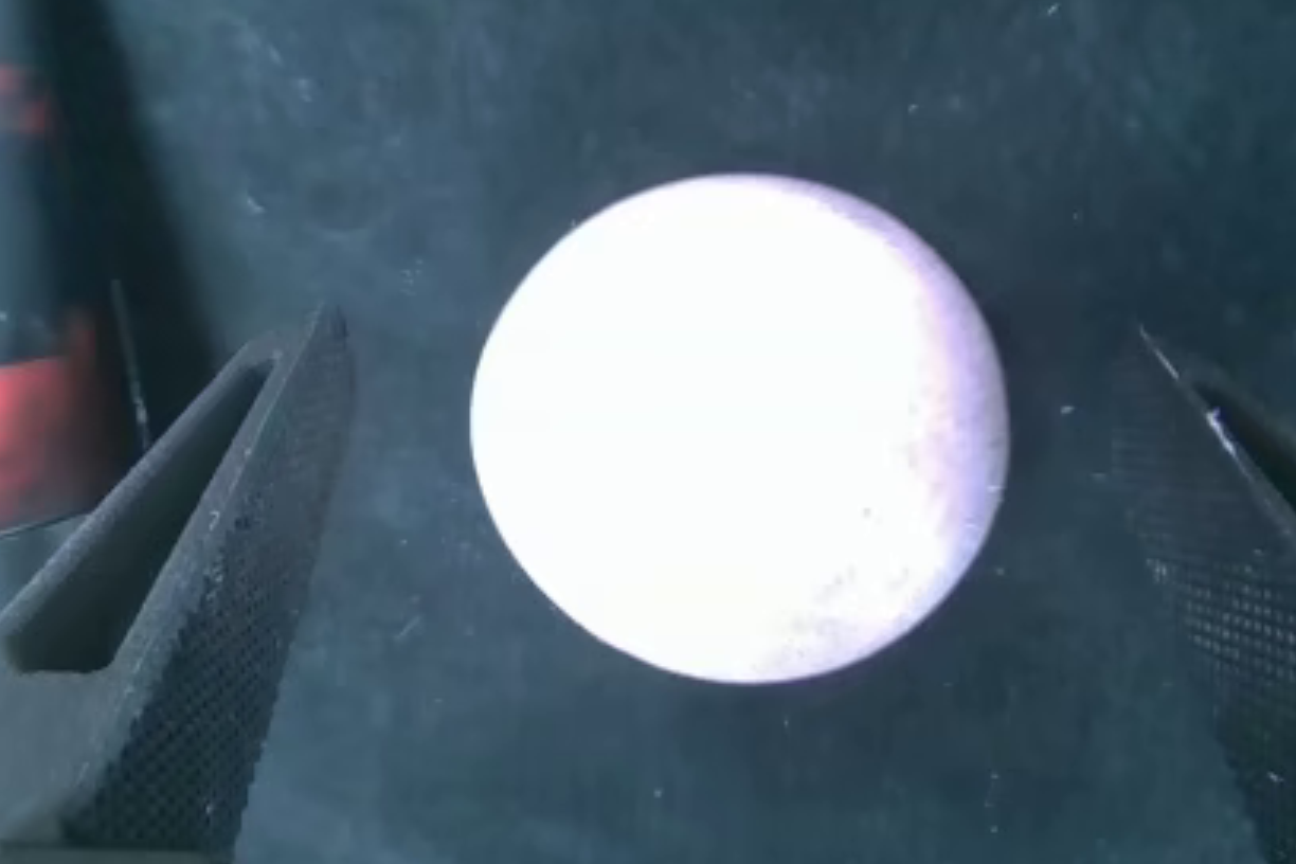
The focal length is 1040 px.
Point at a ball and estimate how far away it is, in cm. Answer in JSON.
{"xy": [741, 398], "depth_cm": 11.1}
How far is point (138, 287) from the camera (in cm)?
15.7
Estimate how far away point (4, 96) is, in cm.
13.3
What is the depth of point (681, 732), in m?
0.186
